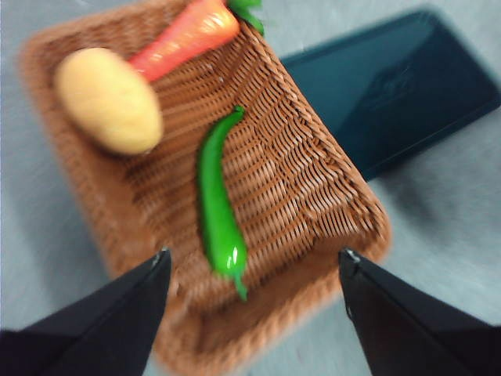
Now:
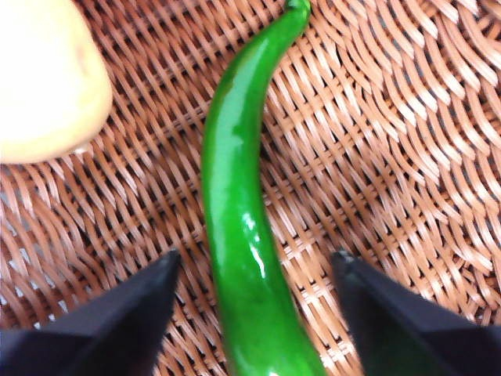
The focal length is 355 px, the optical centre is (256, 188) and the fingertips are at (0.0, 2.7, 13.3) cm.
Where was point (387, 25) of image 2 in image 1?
[272, 120]
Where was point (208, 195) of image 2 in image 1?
[201, 182]
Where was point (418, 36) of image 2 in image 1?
[282, 123]
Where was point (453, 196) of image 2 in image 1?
[301, 188]
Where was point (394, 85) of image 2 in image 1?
[275, 142]
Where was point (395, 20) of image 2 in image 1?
[274, 118]
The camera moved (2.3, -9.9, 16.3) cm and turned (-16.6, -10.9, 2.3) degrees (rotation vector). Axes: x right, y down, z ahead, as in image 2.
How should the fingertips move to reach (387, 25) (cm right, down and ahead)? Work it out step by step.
In image 1: (272, 120)
Lens distortion: small
With the camera's turn undone = (272, 120) rotated by (16.6, 10.9, -2.3) degrees = (342, -3)
Parallax in x = 342 - 387 = -45 px
Pixels from centre = 342 - 256 = 86 px
Depth = (focal length * move right - pixels from centre * move ahead) / parallax = (355 * 2.3 - 86 * 16.3) / (-45) = (816.5 - 1401.8) / (-45) = -585.3 / (-45) = 13.0 cm
Right of the camera = (x - centre x) * depth / focal length = (387 - 256) * 13.0 / 355 = 4.8 cm
Down from the camera = (y - centre y) * depth / focal length = (25 - 188) * 13.0 / 355 = -6.0 cm
From the fingertips = (right, down, depth) - fingertips = (4.8, -6.0, 13.0) - (0.0, 2.7, 13.3) = (4.8, -8.7, -0.3) cm
Between the fingers? no
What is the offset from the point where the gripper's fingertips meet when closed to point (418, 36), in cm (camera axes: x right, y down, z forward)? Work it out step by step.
In image 1: (282, 123)
Lens distortion: small
With the camera's turn undone = (282, 123) rotated by (16.6, 10.9, -2.3) degrees = (353, 0)
Parallax in x = 353 - 418 = -65 px
Pixels from centre = 353 - 256 = 97 px
Depth = (focal length * move right - pixels from centre * move ahead) / parallax = (355 * 2.3 - 97 * 16.3) / (-65) = (816.5 - 1581.1) / (-65) = -764.6 / (-65) = 11.8 cm
Right of the camera = (x - centre x) * depth / focal length = (418 - 256) * 11.8 / 355 = 5.4 cm
Down from the camera = (y - centre y) * depth / focal length = (36 - 188) * 11.8 / 355 = -5.1 cm
From the fingertips = (right, down, depth) - fingertips = (5.4, -5.1, 11.8) - (0.0, 2.7, 13.3) = (5.4, -7.8, -1.5) cm
Between the fingers? no
